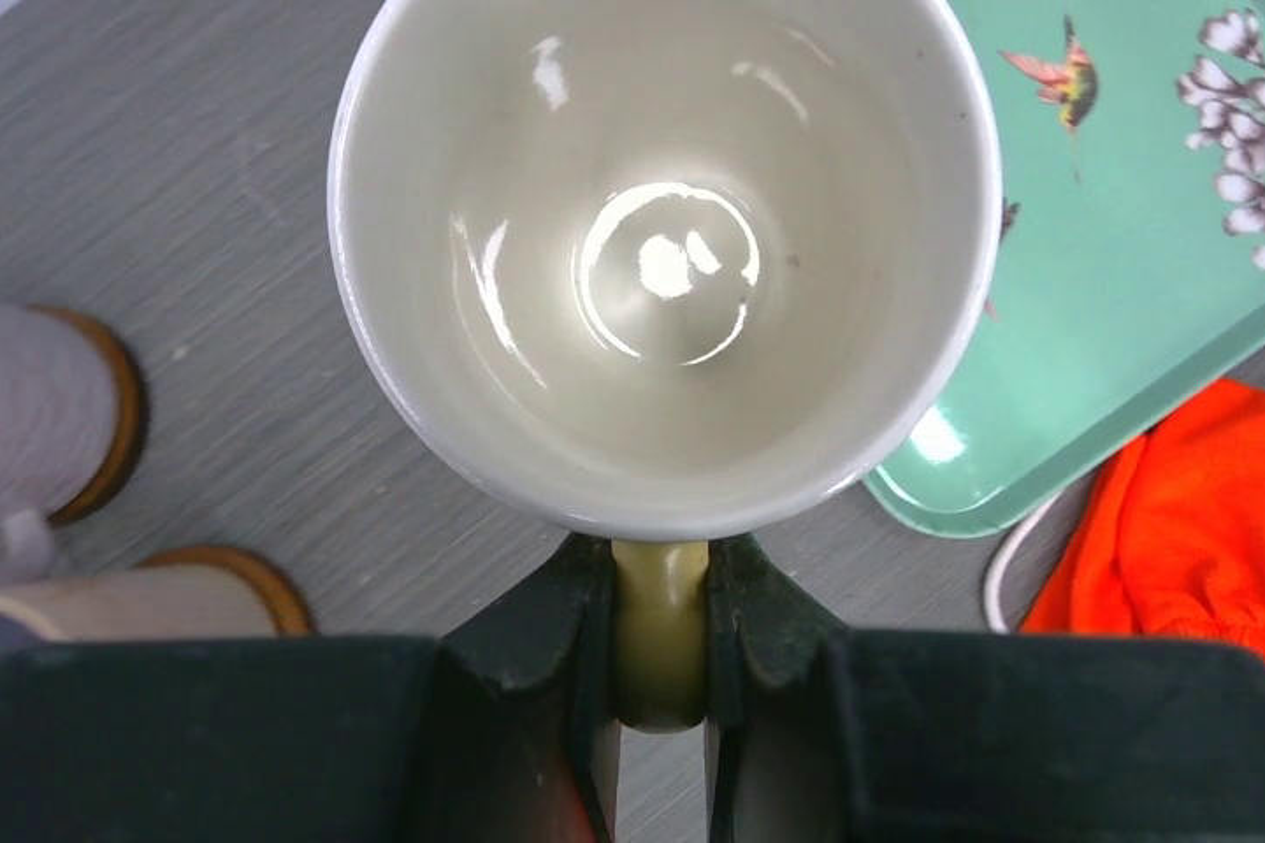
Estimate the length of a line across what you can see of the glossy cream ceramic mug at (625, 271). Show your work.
Actual span ≈ 7.8 cm
Endpoints: (336, 271), (990, 271)
Apparent span = 990 - 336 = 654 px
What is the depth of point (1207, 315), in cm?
35.2
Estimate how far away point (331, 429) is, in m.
0.365
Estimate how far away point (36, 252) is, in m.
0.380
